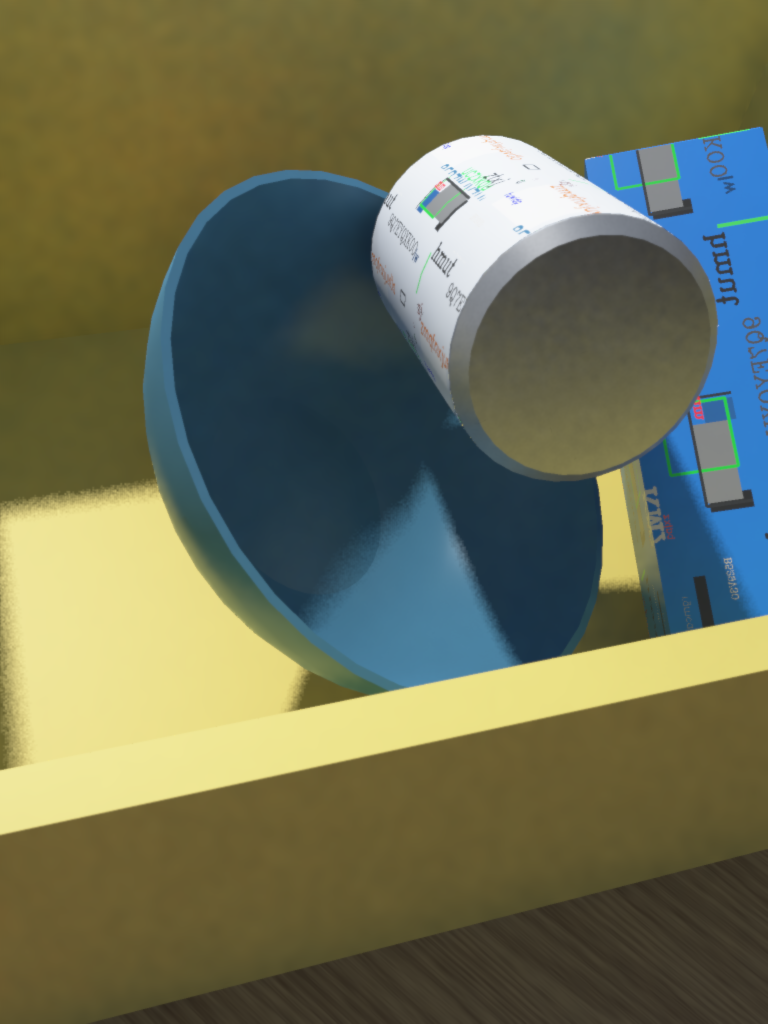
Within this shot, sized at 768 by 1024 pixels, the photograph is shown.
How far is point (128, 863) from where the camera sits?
0.248m

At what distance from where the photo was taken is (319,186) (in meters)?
0.362

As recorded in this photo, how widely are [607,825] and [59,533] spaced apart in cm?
24.3

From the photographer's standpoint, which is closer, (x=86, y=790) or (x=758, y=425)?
(x=86, y=790)

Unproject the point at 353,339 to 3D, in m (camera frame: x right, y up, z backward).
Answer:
(-0.011, 0.062, -0.409)

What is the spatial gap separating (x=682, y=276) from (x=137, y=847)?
18.9cm

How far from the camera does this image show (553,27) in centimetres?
44.6

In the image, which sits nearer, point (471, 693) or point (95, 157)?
point (471, 693)

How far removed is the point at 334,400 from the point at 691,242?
0.450 ft

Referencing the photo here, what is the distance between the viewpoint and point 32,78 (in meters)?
0.405

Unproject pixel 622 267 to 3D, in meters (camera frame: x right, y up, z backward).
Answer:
(0.060, 0.061, -0.285)

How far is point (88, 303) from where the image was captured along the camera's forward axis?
49.8 cm

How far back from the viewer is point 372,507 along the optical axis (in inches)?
15.95

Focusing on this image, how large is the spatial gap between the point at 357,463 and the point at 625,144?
0.689ft

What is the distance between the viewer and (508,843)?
315mm

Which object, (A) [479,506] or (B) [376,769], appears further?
(A) [479,506]

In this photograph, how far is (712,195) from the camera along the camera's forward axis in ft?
1.326
